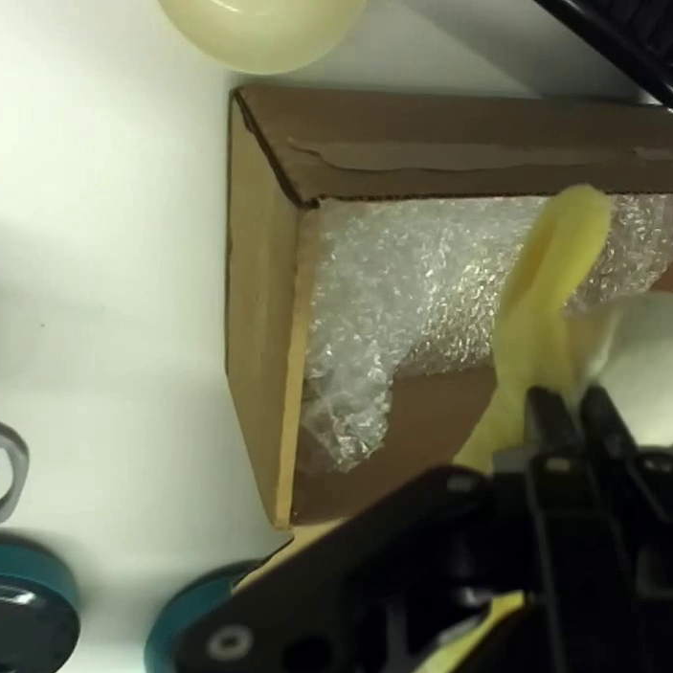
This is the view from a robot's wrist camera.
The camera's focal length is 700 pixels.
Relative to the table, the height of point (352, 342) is 0.038 m.
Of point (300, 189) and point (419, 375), point (419, 375) is lower.
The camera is 0.315 m above the table.
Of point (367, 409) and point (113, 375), point (367, 409) is higher.
